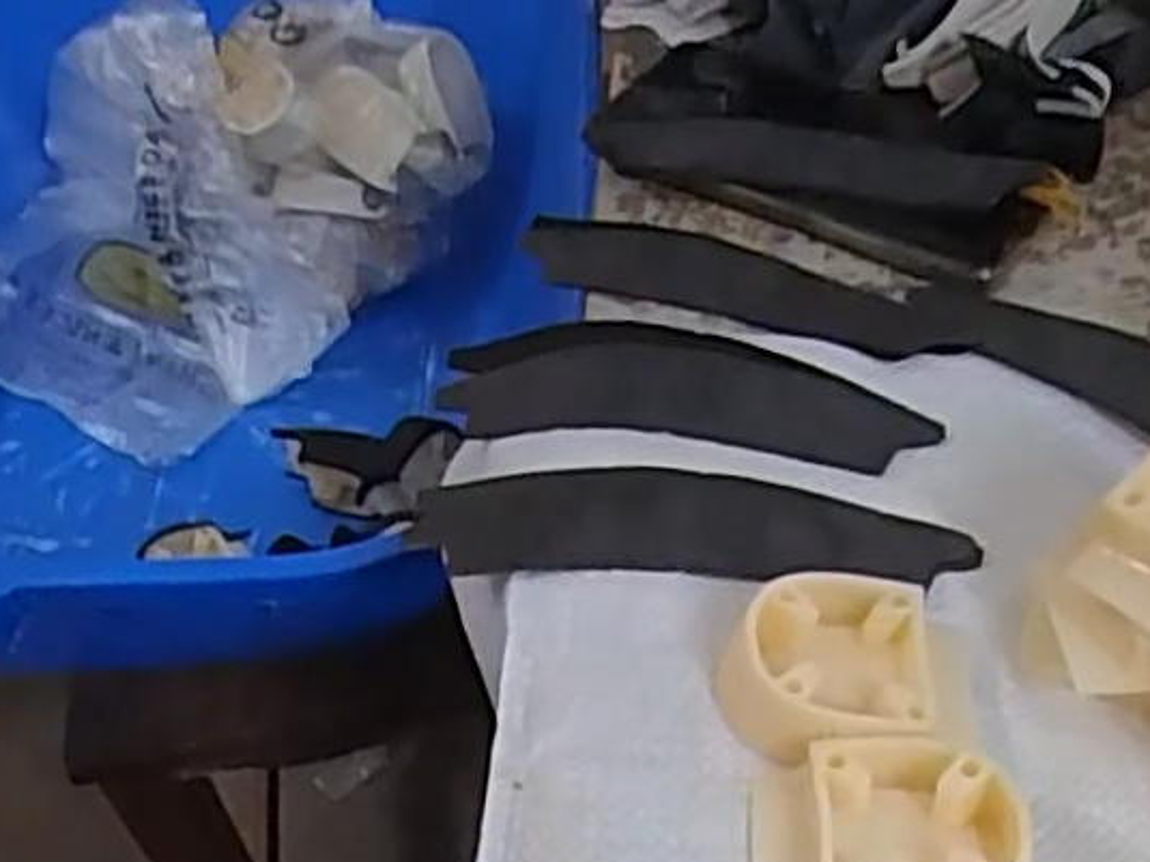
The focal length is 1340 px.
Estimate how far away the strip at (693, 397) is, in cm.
41.5
